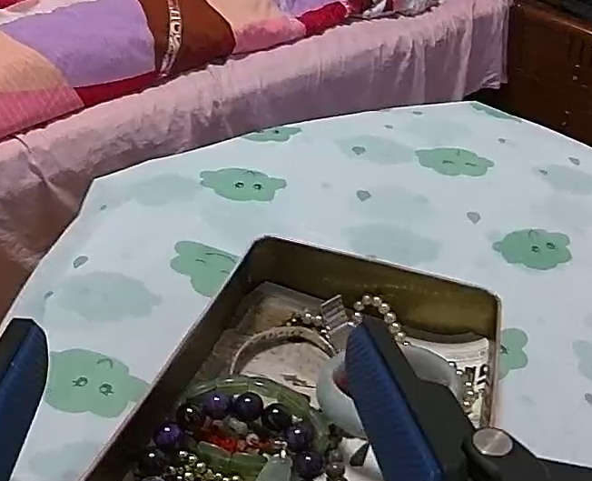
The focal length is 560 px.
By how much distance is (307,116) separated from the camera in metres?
1.121

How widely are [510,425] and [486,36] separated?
1.474 meters

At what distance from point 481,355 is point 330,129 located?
27.4cm

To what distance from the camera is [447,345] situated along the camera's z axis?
319 millimetres

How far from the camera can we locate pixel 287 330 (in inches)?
12.43

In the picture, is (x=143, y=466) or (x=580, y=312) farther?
(x=580, y=312)

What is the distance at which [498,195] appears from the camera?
1.461 feet

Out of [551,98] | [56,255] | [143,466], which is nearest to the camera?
[143,466]

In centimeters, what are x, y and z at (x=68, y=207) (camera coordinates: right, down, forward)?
(-35.2, -4.8, 81.8)

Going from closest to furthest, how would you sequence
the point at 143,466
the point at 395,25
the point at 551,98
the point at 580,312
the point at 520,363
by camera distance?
1. the point at 143,466
2. the point at 520,363
3. the point at 580,312
4. the point at 395,25
5. the point at 551,98

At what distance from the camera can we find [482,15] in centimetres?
147.1

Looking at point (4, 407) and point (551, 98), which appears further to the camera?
point (551, 98)

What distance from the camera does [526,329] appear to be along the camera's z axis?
337mm

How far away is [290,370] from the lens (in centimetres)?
30.3

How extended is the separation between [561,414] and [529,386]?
2.7cm

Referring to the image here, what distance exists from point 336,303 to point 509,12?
1.573 meters

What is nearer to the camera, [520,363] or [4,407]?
[4,407]

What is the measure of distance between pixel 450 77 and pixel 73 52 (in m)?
1.012

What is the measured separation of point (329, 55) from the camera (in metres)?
1.136

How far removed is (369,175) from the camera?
458 mm

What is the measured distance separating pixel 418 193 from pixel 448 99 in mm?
1143

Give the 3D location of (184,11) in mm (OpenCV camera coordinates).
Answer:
(-202, -433, 982)

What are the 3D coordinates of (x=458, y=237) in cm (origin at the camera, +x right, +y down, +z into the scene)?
(12.1, 0.0, 40.6)
